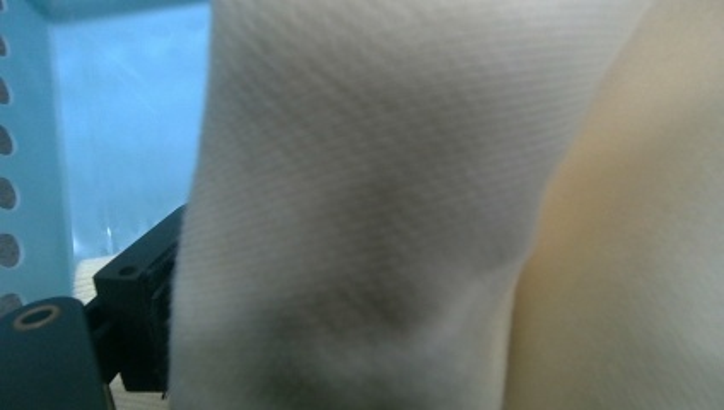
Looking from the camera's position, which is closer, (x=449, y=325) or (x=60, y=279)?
(x=449, y=325)

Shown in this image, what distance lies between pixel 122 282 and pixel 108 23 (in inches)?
4.46

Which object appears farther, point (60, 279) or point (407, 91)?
point (60, 279)

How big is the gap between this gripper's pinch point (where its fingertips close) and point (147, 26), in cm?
11.0

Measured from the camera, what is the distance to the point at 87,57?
12.6 cm

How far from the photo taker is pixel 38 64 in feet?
0.39

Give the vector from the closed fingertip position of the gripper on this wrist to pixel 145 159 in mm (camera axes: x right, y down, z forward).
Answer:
(-82, -17, 12)

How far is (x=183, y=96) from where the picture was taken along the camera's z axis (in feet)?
0.42

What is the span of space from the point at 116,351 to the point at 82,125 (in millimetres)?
94

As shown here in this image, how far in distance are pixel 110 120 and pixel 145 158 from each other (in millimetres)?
18

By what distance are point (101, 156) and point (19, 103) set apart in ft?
0.08

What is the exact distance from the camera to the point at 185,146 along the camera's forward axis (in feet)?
0.41

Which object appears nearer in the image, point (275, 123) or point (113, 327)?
point (275, 123)

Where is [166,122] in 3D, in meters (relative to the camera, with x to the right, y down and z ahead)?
(-0.067, -0.028, 0.126)

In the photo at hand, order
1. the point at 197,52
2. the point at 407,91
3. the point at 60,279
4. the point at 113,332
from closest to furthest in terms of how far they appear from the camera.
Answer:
1. the point at 407,91
2. the point at 113,332
3. the point at 60,279
4. the point at 197,52

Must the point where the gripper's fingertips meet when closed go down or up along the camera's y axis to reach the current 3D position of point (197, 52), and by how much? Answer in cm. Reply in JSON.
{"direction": "up", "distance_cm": 5.6}

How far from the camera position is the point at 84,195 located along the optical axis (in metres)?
0.12

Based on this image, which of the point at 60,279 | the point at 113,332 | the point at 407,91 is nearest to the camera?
the point at 407,91

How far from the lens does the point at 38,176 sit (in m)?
0.11

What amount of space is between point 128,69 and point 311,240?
0.12 metres

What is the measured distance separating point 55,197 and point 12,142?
0.02 meters

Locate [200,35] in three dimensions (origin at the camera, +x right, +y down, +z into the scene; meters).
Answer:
(-0.058, -0.061, 0.131)

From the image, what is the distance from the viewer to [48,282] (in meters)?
0.10

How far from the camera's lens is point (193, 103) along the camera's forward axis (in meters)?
0.13

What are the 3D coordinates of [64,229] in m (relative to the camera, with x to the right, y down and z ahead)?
(-0.092, 0.008, 0.113)

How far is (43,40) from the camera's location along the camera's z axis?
122 mm
